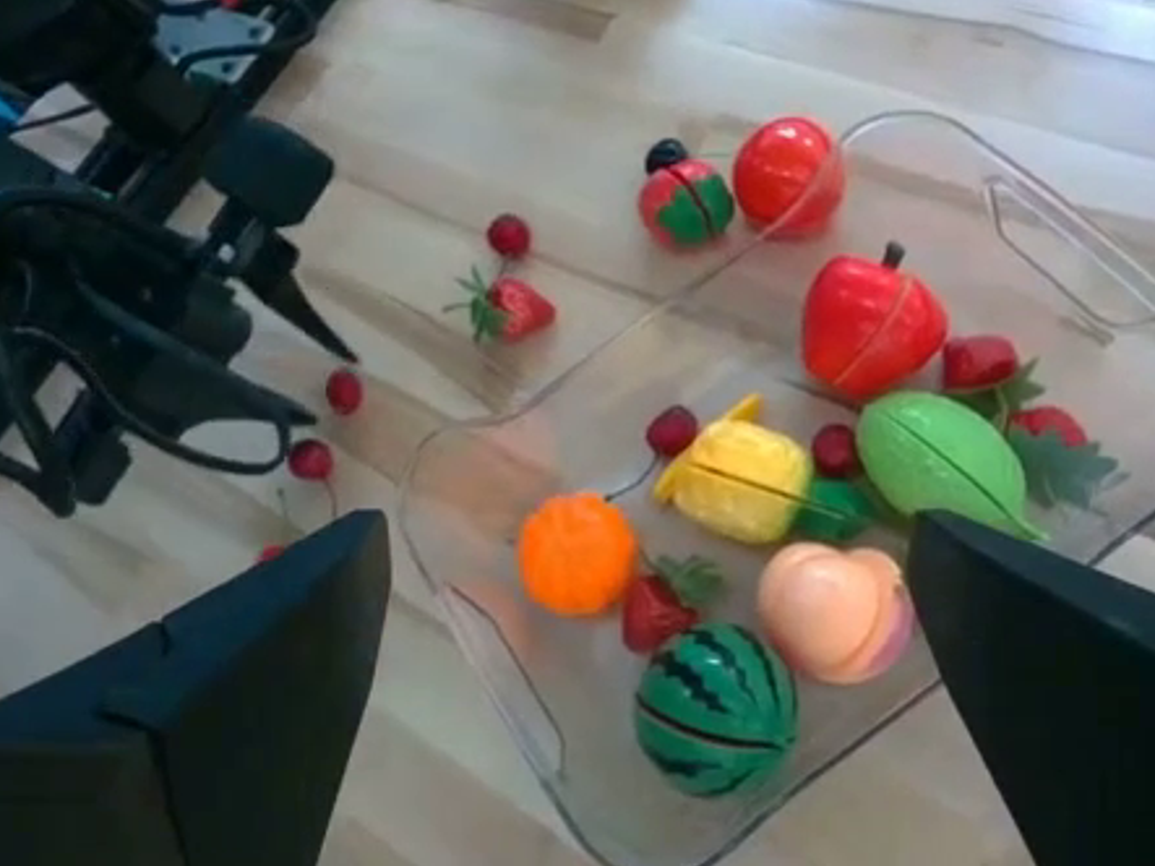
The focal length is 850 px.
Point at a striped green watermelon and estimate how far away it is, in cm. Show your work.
Position in the image: (715, 713)
Opposite edges: (658, 652), (775, 768)
Size in pixels = √((775 − 658)² + (768 − 652)²) = 165 px
Physical size ≈ 5.6 cm
Depth = focal length × physical size / size in pixels = 850 × 5.6 / 165 = 28.8 cm
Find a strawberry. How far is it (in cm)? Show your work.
Position in the image: (668, 596)
Opposite edges: (631, 650), (696, 558)
Size in pixels = √((696 − 631)² + (650 − 558)²) = 113 px
Physical size ≈ 4.7 cm
Depth = focal length × physical size / size in pixels = 850 × 4.7 / 113 = 35.4 cm
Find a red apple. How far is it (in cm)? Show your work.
Position in the image: (877, 324)
Opposite edges: (804, 365), (921, 282)
Size in pixels = √((921 − 804)² + (365 − 282)²) = 143 px
Physical size ≈ 5.8 cm
Depth = focal length × physical size / size in pixels = 850 × 5.8 / 143 = 34.5 cm
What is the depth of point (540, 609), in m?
0.39
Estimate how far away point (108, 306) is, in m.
0.30
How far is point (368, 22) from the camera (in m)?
0.57
